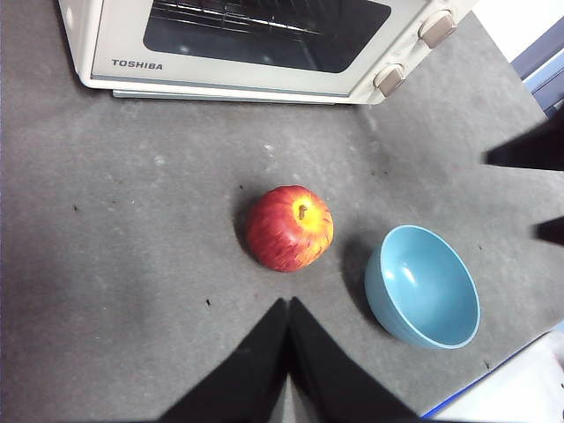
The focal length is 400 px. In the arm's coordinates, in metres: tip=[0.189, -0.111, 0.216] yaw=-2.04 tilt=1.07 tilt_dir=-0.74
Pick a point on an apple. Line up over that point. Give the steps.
Apple: at (289, 227)
Spot straight below the gripper: (158, 421)
Gap right in the image ~ 0.066 m
Gap up in the image ~ 0.135 m
Image right, in the arm's axes = (cos(yaw), sin(yaw)) = (cos(-2.04), sin(-2.04)) = (-0.452, -0.892)
Image up, in the arm's axes = (-sin(yaw), cos(yaw)) = (0.892, -0.452)
Move = gap right * image right + gap up * image up = 0.066 * (-0.452, -0.892) + 0.135 * (0.892, -0.452) = (0.091, -0.120) m
Target = tip + move = (0.189, -0.111) + (0.091, -0.120) = (0.280, -0.231) m
Length of the move = sqrt(0.091**2 + (-0.120)**2) = 0.151 m
Lined up before moving (within 0.02 m)? 0.151 >= 0.02, so no
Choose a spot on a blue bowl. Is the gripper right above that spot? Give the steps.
Blue bowl: at (422, 286)
Spot straight below the gripper: (158, 421)
Gap right in the image ~ 0.249 m
Gap up in the image ~ 0.143 m
Image right, in the arm's axes = (cos(yaw), sin(yaw)) = (cos(-2.04), sin(-2.04)) = (-0.452, -0.892)
Image up, in the arm's axes = (-sin(yaw), cos(yaw)) = (0.892, -0.452)
Move = gap right * image right + gap up * image up = 0.249 * (-0.452, -0.892) + 0.143 * (0.892, -0.452) = (0.015, -0.287) m
Target = tip + move = (0.189, -0.111) + (0.015, -0.287) = (0.204, -0.398) m
Length of the move = sqrt(0.015**2 + (-0.287)**2) = 0.287 m
Lined up (within 0.02 m)? 0.287 >= 0.02, so no
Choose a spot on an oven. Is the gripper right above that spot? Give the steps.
Oven: at (248, 34)
Spot straight below the gripper: (158, 421)
Gap right in the image ~ 0.000 m
Gap up in the image ~ 0.285 m
Image right, in the arm's axes = (cos(yaw), sin(yaw)) = (cos(-2.04), sin(-2.04)) = (-0.452, -0.892)
Image up, in the arm's axes = (-sin(yaw), cos(yaw)) = (0.892, -0.452)
Move = gap right * image right + gap up * image up = 0.000 * (-0.452, -0.892) + 0.285 * (0.892, -0.452) = (0.254, -0.129) m
Target = tip + move = (0.189, -0.111) + (0.254, -0.129) = (0.443, -0.240) m
Length of the move = sqrt(0.254**2 + (-0.129)**2) = 0.285 m
Lined up (within 0.02 m)? 0.285 >= 0.02, so no
